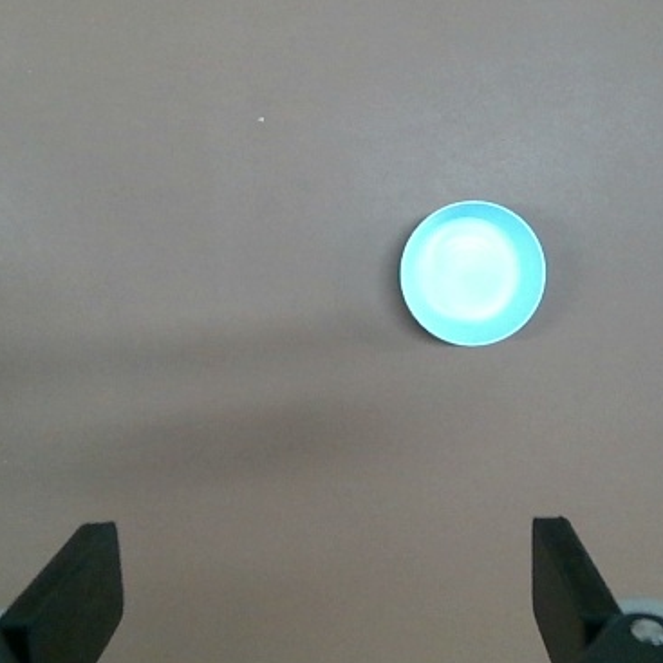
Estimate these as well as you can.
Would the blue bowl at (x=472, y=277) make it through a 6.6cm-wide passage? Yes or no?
no
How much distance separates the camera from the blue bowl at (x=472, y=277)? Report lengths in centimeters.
62
